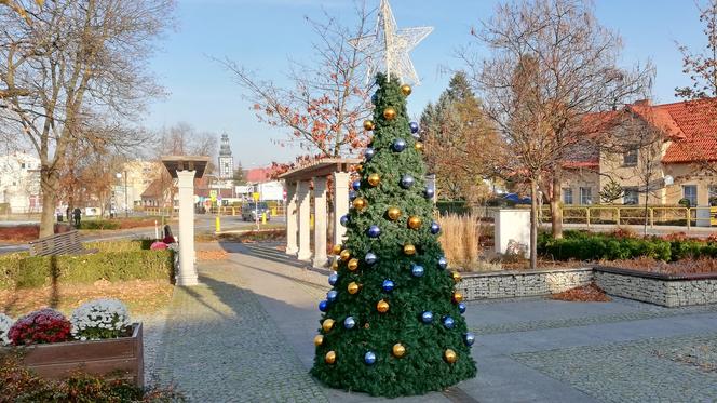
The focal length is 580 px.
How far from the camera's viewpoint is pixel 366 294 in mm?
5387

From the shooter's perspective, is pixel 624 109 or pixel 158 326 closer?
pixel 158 326

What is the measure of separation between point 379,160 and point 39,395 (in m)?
3.41

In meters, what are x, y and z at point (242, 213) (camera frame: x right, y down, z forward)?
(-10.84, 1.11, 54.09)

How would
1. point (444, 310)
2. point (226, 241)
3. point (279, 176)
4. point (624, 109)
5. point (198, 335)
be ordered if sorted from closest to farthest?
1. point (444, 310)
2. point (198, 335)
3. point (624, 109)
4. point (279, 176)
5. point (226, 241)

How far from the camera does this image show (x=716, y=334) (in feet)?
25.5

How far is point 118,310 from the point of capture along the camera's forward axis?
16.1 ft

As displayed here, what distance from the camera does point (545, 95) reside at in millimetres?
13312

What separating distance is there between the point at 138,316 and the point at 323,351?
17.4 ft

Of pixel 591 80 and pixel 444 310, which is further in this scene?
pixel 591 80

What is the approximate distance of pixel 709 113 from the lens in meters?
14.9

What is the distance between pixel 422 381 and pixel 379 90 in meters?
2.84

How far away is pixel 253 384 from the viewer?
19.2 feet

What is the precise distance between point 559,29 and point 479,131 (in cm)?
316

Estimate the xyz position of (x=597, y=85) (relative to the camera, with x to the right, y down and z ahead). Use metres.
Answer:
(5.75, -2.78, 13.94)

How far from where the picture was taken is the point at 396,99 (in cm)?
574

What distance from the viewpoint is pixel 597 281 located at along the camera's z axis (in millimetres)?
11367

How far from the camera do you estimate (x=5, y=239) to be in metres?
30.8

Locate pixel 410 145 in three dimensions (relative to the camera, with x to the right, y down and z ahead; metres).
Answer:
(0.52, -0.55, 5.72)

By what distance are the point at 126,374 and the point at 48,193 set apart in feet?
73.3

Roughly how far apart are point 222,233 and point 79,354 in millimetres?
27094

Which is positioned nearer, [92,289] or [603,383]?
[603,383]

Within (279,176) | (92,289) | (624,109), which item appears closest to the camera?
(92,289)
